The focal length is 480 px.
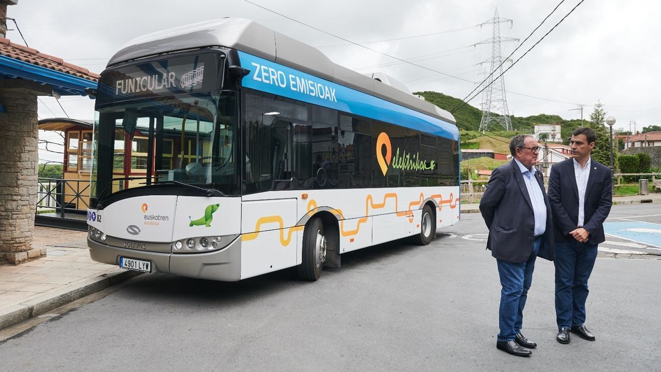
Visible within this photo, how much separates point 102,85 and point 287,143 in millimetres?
2605

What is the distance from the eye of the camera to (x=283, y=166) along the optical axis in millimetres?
6453

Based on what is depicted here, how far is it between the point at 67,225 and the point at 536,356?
12.2 m

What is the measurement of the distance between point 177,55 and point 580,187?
475 centimetres

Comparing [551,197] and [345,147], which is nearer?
[551,197]

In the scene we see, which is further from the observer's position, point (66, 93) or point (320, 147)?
point (66, 93)

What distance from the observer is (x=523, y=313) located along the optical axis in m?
5.75

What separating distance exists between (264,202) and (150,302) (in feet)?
6.20

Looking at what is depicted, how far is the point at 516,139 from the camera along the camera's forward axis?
4566 millimetres

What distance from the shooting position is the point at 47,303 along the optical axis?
5691 millimetres

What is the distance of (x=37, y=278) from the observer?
6.85m

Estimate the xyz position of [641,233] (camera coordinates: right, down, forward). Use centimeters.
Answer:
(873, 133, 1350)

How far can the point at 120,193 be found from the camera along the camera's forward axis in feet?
20.1

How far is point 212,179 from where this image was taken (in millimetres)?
5594

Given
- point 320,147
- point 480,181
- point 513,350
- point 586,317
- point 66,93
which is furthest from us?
point 480,181

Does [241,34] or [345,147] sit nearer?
[241,34]

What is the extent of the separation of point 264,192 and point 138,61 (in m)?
2.35

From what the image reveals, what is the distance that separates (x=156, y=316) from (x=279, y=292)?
5.66 feet

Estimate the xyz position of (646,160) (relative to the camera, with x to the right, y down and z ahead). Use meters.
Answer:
(29.88, -2.44, 45.47)

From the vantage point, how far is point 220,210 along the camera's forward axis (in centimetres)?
555

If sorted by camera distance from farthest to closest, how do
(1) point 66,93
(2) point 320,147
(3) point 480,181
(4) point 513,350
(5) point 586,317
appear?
(3) point 480,181 > (1) point 66,93 > (2) point 320,147 > (5) point 586,317 > (4) point 513,350

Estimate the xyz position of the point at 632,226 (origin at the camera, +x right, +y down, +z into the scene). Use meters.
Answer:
(9.43, 1.27, 15.06)

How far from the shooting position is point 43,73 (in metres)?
7.38
